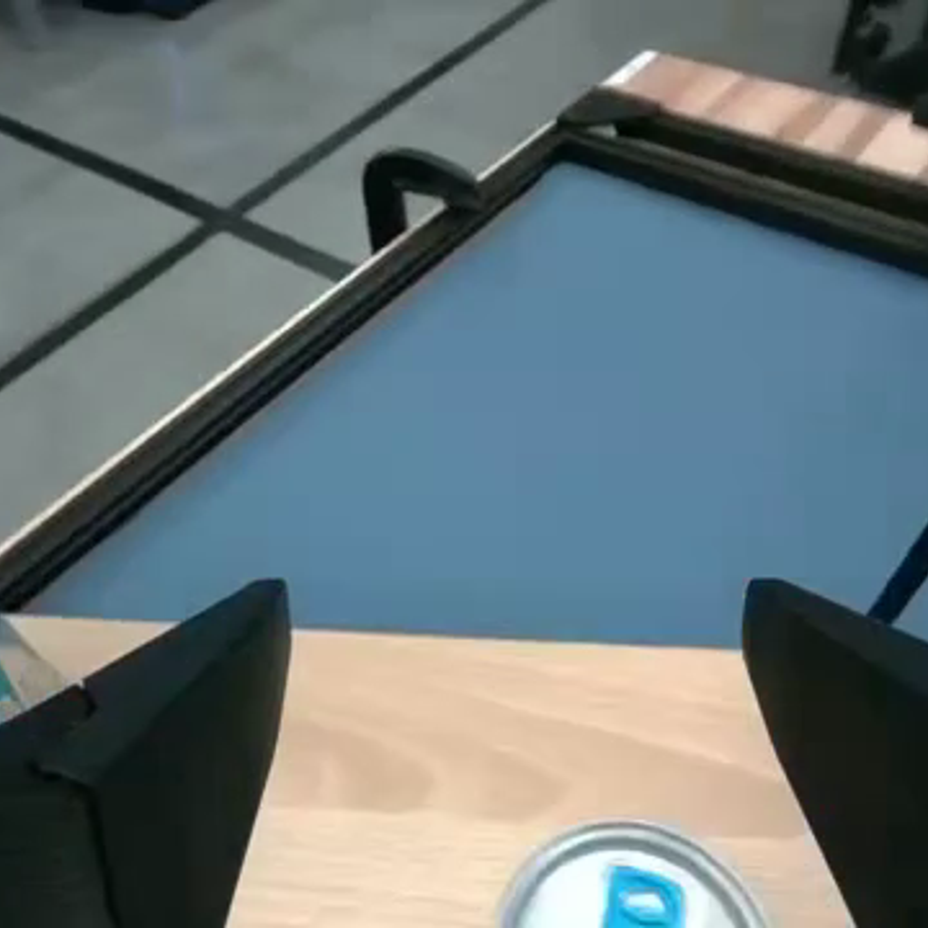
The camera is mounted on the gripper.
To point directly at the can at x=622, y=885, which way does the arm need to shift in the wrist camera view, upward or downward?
down
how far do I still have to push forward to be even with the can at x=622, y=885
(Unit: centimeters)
3.4
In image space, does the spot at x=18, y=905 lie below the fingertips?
yes
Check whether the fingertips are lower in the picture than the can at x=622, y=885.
no
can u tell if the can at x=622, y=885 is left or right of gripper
right
